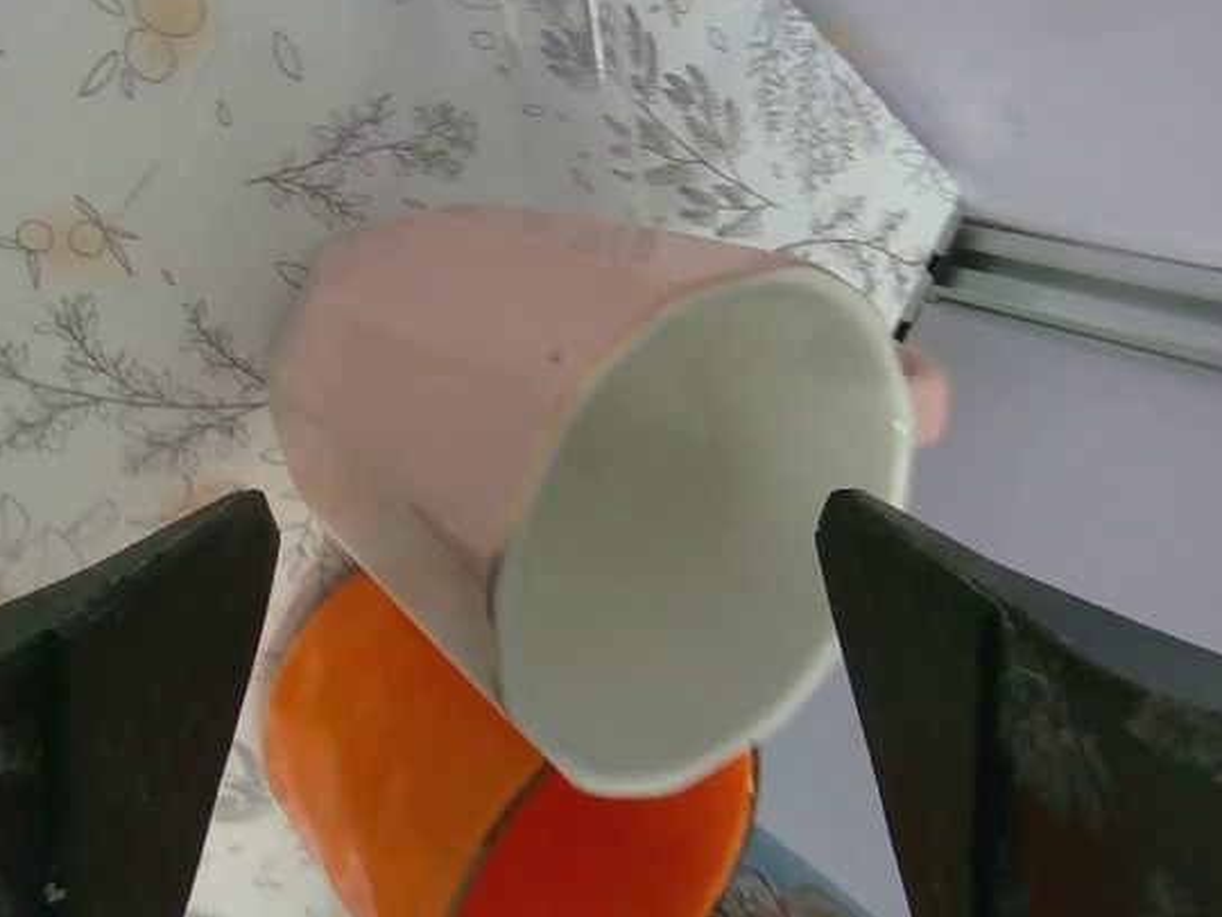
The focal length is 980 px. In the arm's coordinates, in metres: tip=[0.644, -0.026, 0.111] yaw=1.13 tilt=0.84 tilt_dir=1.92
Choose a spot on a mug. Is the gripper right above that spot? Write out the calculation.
Mug: pixel (584, 397)
Spot straight below the gripper: (295, 370)
Gap right in the picture ≈ -0.010 m (measured parallel to the ground, though from here the point appears right of the landing spot)
Gap up in the picture ≈ 0.025 m (measured parallel to the ground, though from here the point appears below the landing spot)
Picture right, in the arm's axes = (cos(yaw), sin(yaw)) = (cos(1.13), sin(1.13)) = (0.427, 0.904)
Picture up, in the arm's axes = (-sin(yaw), cos(yaw)) = (-0.904, 0.427)
Move = gap right * picture right + gap up * picture up = -0.010 * (0.427, 0.904) + 0.025 * (-0.904, 0.427) = (-0.027, 0.002) m
New position = tip + move = (0.644, -0.026) + (-0.027, 0.002) = (0.617, -0.024) m
Length of the move = sqrt((-0.027)^2 + 0.002^2) = 0.027 m
Lined up (within 0.02 m)? 0.027 >= 0.02, so no
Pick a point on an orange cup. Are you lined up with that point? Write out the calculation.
Orange cup: pixel (451, 829)
Spot straight below the gripper: (295, 370)
Gap right in the picture ≈ -0.010 m (measured parallel to the ground, though from here the point appears right of the landing spot)
Gap up in the picture ≈ -0.066 m
Picture right, in the arm's axes = (cos(yaw), sin(yaw)) = (cos(1.13), sin(1.13)) = (0.427, 0.904)
Picture up, in the arm's axes = (-sin(yaw), cos(yaw)) = (-0.904, 0.427)
Move = gap right * picture right + gap up * picture up = -0.010 * (0.427, 0.904) + (-0.066) * (-0.904, 0.427) = (0.055, -0.037) m
New position = tip + move = (0.644, -0.026) + (0.055, -0.037) = (0.699, -0.063) m
Length of the move = sqrt(0.055^2 + (-0.037)^2) = 0.066 m
Lined up (within 0.02 m)? 0.066 >= 0.02, so no
